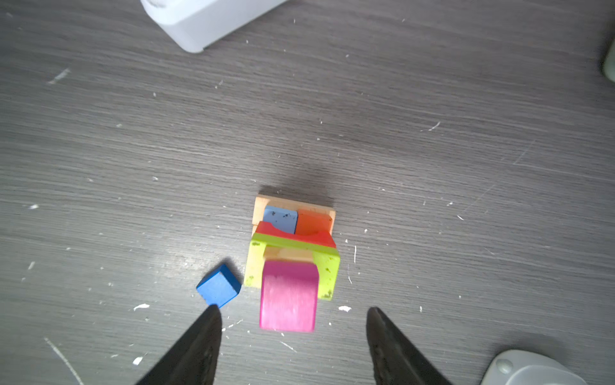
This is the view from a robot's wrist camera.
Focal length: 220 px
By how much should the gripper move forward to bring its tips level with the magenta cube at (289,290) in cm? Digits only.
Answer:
1.7
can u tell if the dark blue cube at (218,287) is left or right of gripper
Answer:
left
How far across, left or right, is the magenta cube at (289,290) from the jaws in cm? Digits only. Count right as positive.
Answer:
-0.3
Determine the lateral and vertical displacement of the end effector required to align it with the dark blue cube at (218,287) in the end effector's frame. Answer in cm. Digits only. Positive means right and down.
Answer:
(-7.2, 7.9)
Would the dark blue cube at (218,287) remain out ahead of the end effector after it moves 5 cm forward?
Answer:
Yes.
